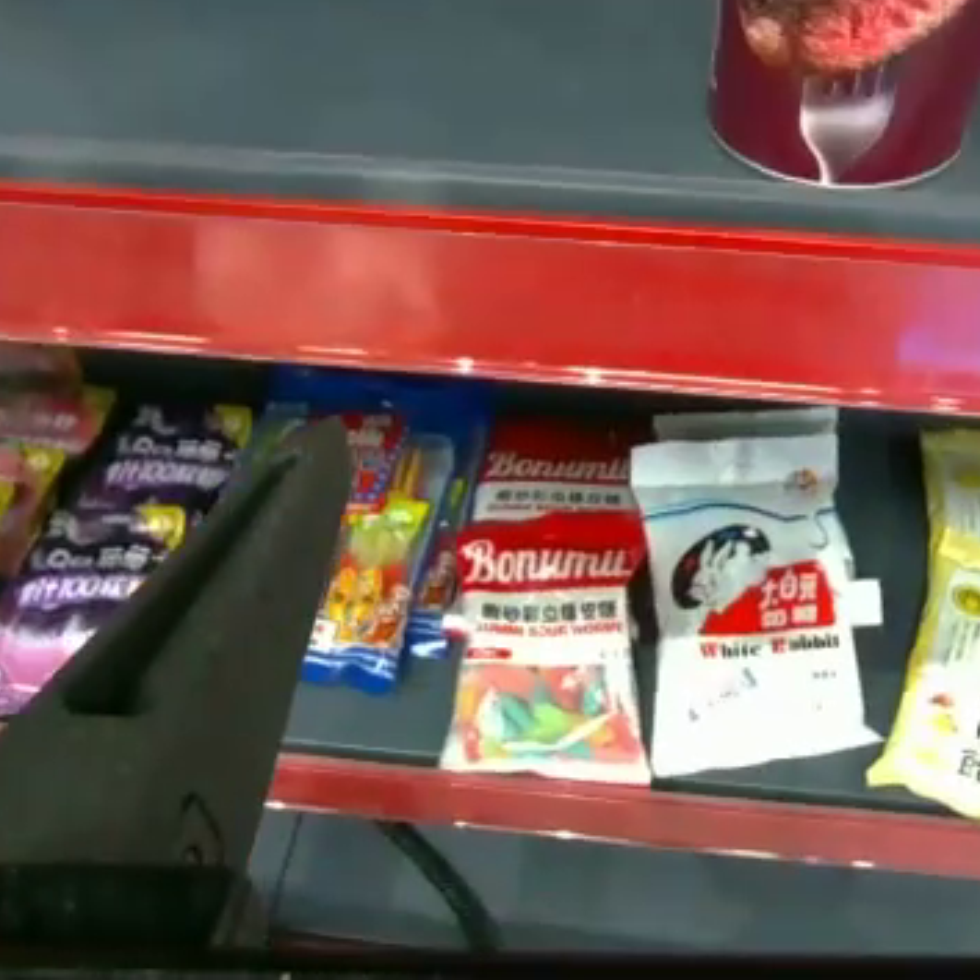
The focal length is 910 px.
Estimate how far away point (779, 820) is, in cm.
55.6
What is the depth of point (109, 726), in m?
0.075
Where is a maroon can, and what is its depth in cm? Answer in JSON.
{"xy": [845, 56], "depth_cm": 18.0}
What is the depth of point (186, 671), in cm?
8.2
